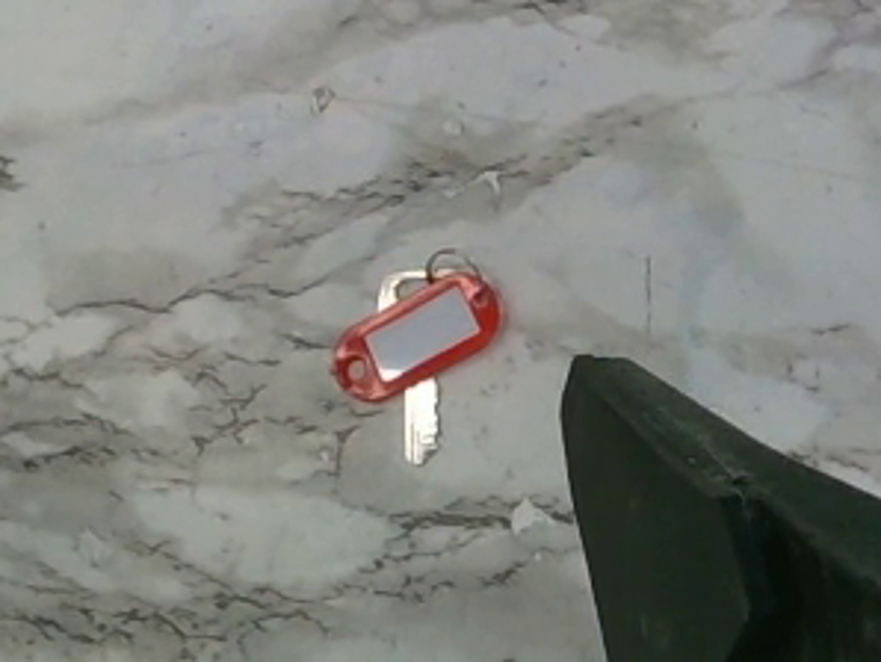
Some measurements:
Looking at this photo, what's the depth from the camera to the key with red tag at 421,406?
about 31.1 cm
